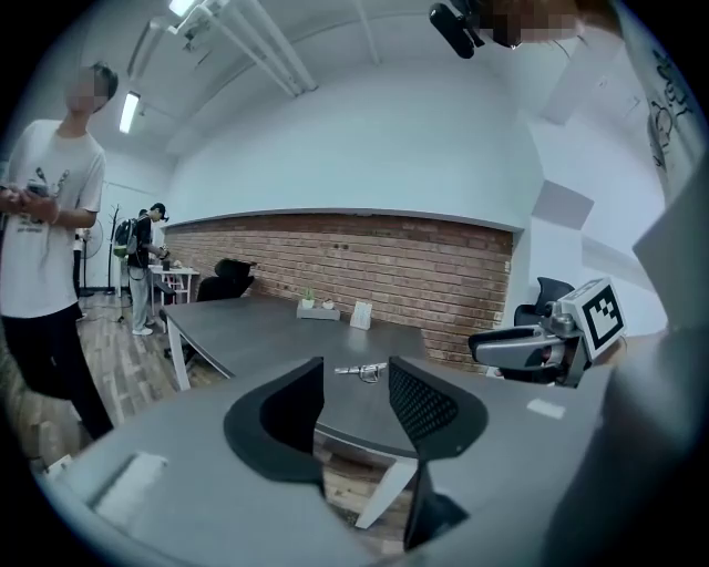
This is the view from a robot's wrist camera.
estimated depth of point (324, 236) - 113.9 centimetres
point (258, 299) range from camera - 106.9 centimetres
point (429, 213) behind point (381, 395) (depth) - 44.5 centimetres
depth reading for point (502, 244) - 80.7 centimetres
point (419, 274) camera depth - 96.3 centimetres
